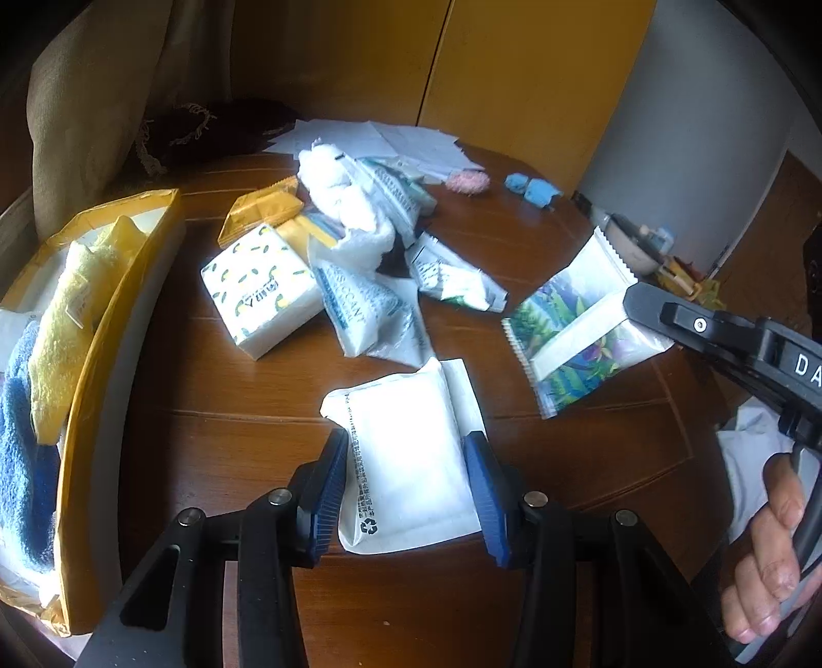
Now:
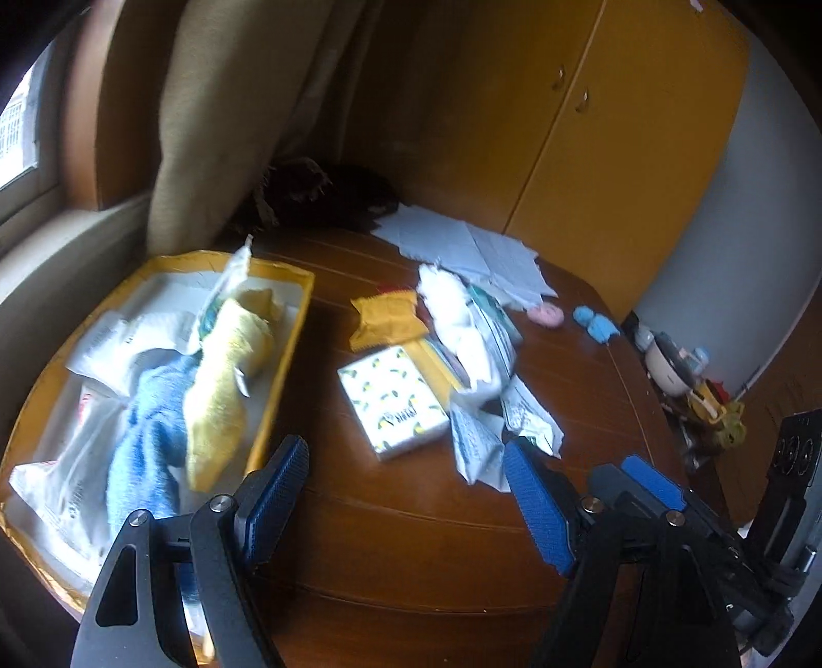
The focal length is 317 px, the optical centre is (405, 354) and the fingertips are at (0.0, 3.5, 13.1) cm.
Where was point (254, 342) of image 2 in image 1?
[88, 273]
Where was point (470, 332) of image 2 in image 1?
[350, 190]
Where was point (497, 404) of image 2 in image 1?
[402, 265]
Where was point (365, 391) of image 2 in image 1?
[223, 280]
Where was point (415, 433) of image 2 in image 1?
[278, 308]
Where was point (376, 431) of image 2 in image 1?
[234, 320]
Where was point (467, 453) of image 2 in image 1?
[344, 314]
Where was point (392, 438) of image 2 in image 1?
[252, 321]
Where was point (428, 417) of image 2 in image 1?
[293, 285]
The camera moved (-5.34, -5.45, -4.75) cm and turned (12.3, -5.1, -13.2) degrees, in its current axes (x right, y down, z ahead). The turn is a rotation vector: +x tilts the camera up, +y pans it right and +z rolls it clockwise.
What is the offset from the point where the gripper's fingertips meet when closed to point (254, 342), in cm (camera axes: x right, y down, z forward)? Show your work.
In image 1: (88, 273)
Lens distortion: too large to triangulate
Depth by eye ~ 17.6 cm
Right of the camera ~ -9.2 cm
Down from the camera ~ -0.7 cm
From the fingertips = (right, down, depth) - fingertips = (-9.2, -0.7, 17.6) - (0.0, 3.5, 13.1) = (-9.2, -4.2, 4.5) cm
If I closed now, would that point be between the fingertips? no
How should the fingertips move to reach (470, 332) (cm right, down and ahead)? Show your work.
In image 1: (350, 190)
Lens distortion: too large to triangulate
Depth by eye ~ 25.9 cm
Right of the camera = (x - centre x) * depth / focal length = (470 - 405) * 25.9 / 317 = 5.3 cm
Down from the camera = (y - centre y) * depth / focal length = (332 - 354) * 25.9 / 317 = -1.8 cm
From the fingertips = (right, down, depth) - fingertips = (5.3, -1.8, 25.9) - (0.0, 3.5, 13.1) = (5.3, -5.3, 12.8) cm
If I closed now, would that point be between the fingertips? no
